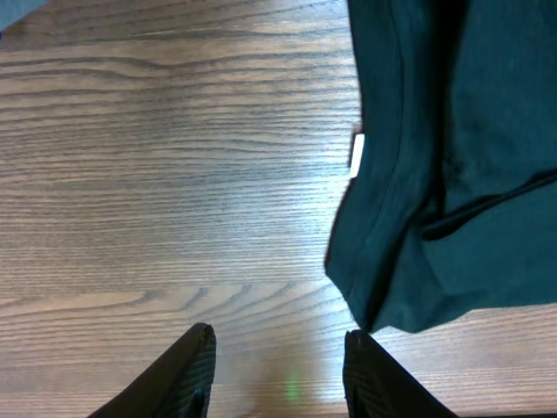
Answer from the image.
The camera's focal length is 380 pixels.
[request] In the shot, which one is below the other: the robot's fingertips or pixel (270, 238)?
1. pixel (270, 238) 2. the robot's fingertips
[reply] 2. the robot's fingertips
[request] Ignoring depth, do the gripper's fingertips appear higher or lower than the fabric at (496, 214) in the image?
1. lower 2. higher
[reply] 1. lower
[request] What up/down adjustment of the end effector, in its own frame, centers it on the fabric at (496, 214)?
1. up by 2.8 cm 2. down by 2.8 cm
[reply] 2. down by 2.8 cm
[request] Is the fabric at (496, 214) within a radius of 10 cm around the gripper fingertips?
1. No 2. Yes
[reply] 1. No
